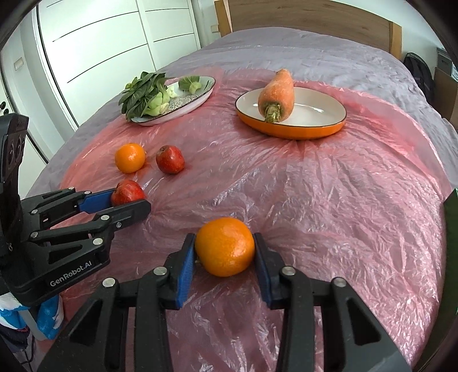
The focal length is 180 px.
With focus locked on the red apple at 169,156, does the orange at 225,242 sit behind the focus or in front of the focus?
in front of the focus

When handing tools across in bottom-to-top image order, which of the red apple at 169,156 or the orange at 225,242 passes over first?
the orange

